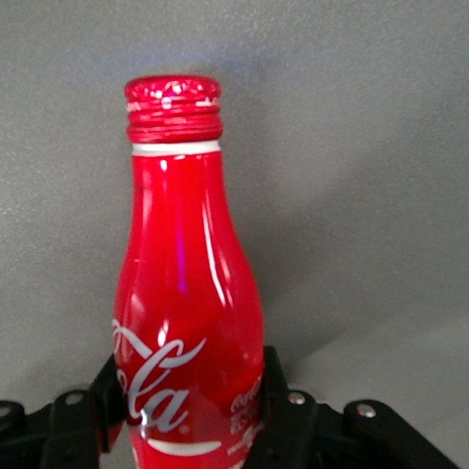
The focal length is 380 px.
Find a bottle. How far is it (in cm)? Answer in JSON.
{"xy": [187, 322], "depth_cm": 10.7}
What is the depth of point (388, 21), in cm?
12.7
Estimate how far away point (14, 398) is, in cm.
16.4
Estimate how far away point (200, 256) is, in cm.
10.8
